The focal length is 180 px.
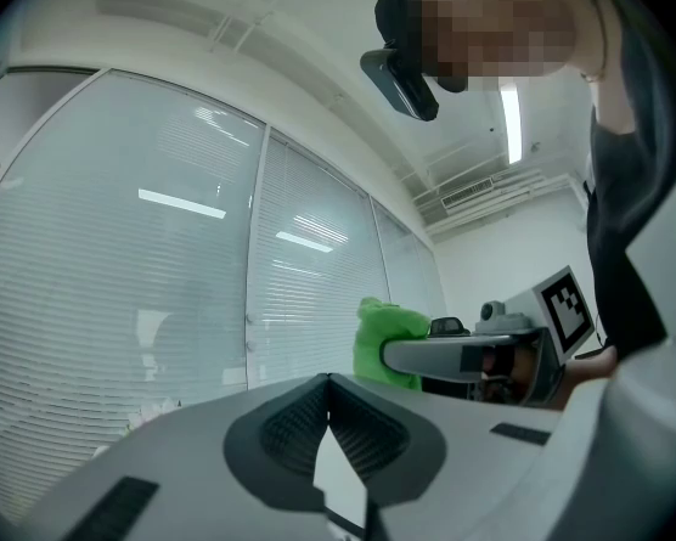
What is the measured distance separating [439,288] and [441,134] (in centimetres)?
210.2

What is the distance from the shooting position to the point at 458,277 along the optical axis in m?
2.617

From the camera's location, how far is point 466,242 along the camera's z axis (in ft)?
8.767

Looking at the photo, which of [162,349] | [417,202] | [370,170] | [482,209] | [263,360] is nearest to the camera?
[162,349]

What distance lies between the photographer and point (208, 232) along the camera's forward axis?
54.3 centimetres

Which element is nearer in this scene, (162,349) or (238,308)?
(162,349)

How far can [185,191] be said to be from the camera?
505 millimetres

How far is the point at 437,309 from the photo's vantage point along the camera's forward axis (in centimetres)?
217.7

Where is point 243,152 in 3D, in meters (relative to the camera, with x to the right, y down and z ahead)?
(-0.447, -0.587, 0.742)

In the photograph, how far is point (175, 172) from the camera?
0.484 meters

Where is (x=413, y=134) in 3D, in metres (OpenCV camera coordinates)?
(0.948, -1.670, 1.893)

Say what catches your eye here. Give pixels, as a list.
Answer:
- glass wall [176, 275]
- cloth [387, 334]

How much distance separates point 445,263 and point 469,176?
1.424 metres

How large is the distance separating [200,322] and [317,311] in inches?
18.78

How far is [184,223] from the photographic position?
0.485 meters

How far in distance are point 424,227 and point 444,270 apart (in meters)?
0.779

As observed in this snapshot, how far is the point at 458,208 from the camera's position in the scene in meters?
2.470

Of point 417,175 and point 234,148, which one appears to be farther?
point 417,175
